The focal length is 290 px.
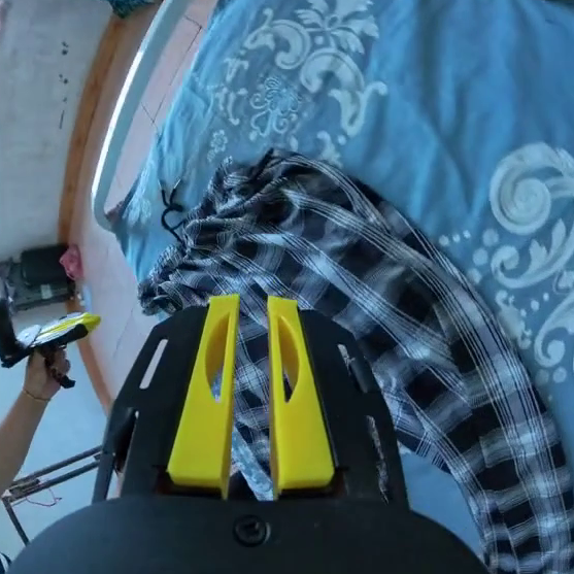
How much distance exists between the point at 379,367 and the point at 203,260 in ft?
0.864

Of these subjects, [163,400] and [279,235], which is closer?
[163,400]

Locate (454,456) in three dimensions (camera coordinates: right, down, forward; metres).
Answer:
(0.164, 0.154, 0.222)

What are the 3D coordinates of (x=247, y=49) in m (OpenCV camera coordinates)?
(-0.039, -0.298, 0.295)

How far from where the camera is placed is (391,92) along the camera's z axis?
0.729ft

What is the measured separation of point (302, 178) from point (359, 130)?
0.075m

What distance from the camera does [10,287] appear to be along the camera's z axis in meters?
2.159

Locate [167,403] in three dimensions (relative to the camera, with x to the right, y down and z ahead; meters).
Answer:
(-0.032, 0.031, 0.069)

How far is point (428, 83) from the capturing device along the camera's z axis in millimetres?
201

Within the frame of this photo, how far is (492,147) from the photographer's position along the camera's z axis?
18.6 cm

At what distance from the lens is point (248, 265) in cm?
34.8

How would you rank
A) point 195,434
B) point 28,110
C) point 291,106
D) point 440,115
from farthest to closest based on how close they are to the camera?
point 28,110, point 291,106, point 440,115, point 195,434

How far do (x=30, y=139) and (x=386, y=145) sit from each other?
2.571m

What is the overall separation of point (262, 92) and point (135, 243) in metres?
0.380

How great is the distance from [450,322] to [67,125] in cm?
260.8

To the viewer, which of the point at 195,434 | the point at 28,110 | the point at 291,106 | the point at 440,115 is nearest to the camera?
the point at 195,434

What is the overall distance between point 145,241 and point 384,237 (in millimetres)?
431

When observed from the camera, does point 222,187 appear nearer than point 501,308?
No

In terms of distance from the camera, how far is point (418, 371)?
247 millimetres

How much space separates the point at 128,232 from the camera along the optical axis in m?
0.528

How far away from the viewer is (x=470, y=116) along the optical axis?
19.0cm

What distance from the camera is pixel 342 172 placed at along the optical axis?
0.883 feet
